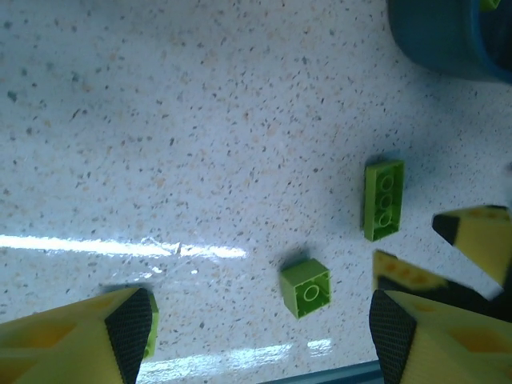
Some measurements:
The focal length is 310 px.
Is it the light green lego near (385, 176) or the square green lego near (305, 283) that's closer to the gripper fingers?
The square green lego

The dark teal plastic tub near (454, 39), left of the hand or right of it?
Right

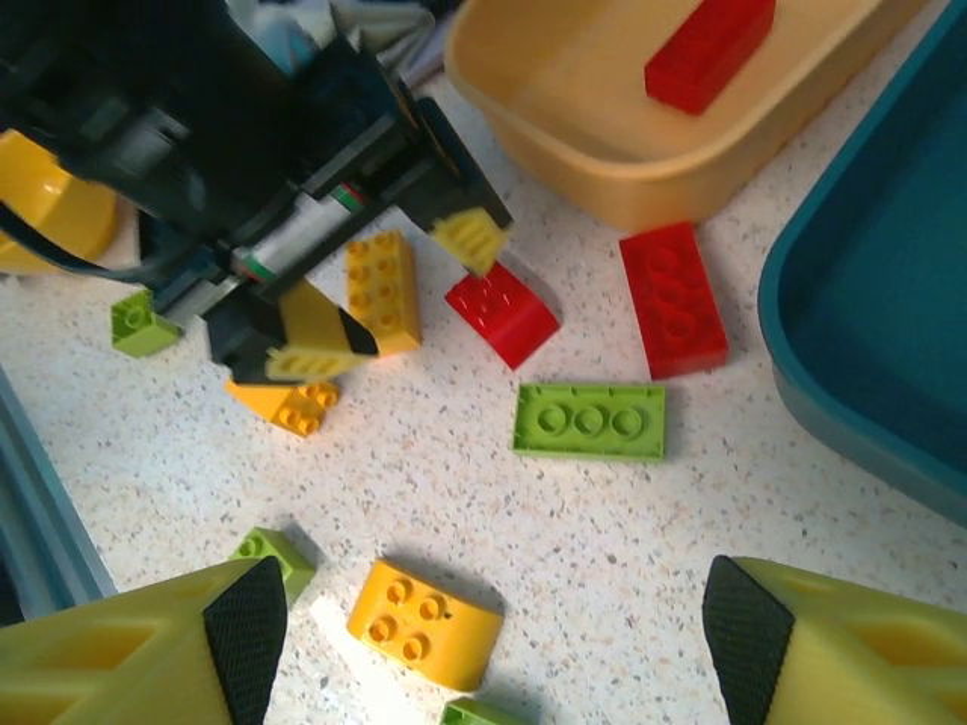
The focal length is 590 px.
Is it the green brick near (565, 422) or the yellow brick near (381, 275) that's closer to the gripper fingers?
The green brick

